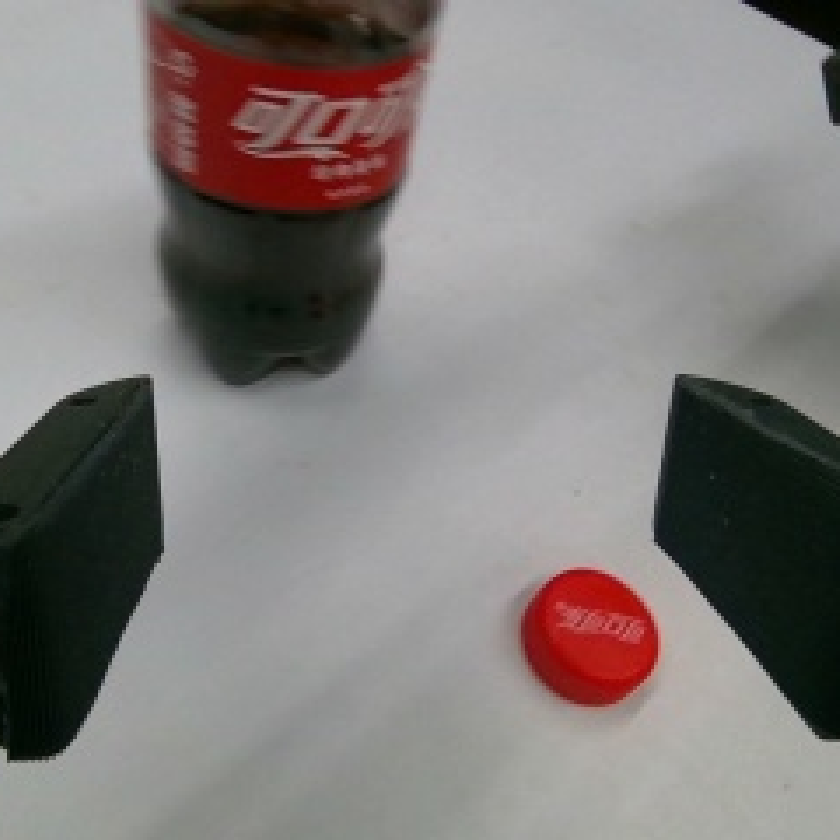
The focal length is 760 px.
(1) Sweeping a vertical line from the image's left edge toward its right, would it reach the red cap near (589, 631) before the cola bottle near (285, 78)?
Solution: No
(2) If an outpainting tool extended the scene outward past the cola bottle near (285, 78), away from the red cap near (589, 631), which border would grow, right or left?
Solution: Left
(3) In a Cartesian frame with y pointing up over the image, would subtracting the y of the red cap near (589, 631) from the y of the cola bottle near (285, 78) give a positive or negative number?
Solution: Positive
